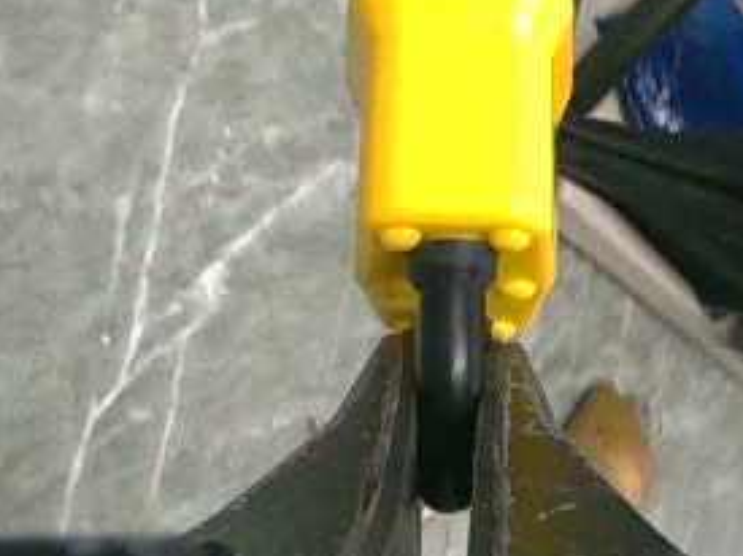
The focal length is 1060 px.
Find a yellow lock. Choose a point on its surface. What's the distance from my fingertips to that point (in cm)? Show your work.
Where the fingertips would meet: pixel (464, 362), depth ≈ 14.9 cm
Yellow lock: pixel (460, 39), depth ≈ 12.4 cm
Ahead = object depth - fingertip depth = 12.4 - 14.9 = -2.5 cm
Right of the fingertips ≈ 0.0 cm
Down from the fingertips ≈ -4.1 cm
Total distance = sqrt(ahead^2 + right^2 + down^2) = sqrt((-2.5)^2 + 0.0^2 + (-4.1)^2) = 4.8 cm
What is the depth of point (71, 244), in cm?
35.7
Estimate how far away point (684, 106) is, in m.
0.566
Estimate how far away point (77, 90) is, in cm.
36.5
